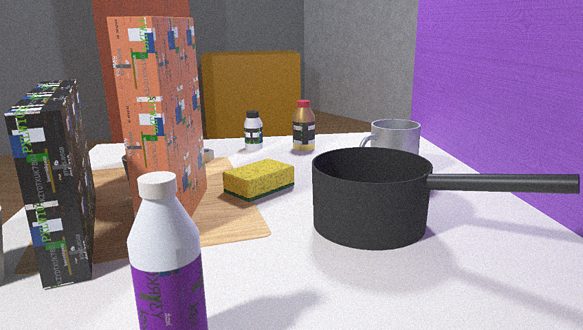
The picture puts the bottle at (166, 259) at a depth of 34.6 cm.
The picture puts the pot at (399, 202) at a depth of 56.0 cm.
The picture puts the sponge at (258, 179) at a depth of 74.1 cm.
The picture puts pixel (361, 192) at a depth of 55.6 cm.
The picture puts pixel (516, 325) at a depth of 43.3 cm.
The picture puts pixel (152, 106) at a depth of 54.1 cm.
